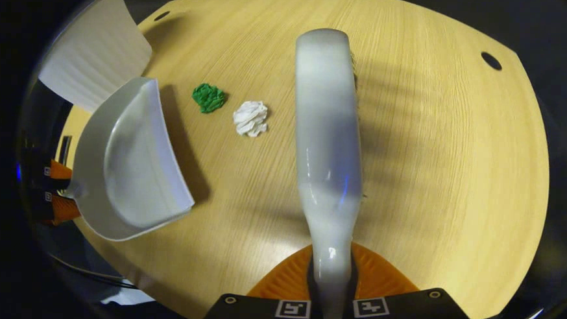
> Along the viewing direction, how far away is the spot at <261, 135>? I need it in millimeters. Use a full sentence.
The range from the camera to the spot at <261, 135> is 211 millimeters.
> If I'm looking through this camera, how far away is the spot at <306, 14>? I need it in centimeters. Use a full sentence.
The z-distance from the camera to the spot at <306, 14> is 25.6 centimeters.
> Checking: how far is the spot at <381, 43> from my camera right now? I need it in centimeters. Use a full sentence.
The spot at <381, 43> is at a depth of 21.8 centimeters.
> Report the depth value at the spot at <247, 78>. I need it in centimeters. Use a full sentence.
In camera coordinates, the spot at <247, 78> has a depth of 23.7 centimeters.
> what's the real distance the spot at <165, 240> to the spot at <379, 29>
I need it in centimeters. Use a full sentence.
A straight line from the spot at <165, 240> to the spot at <379, 29> would be 41.2 centimeters long.
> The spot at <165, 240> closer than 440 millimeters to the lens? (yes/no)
Yes
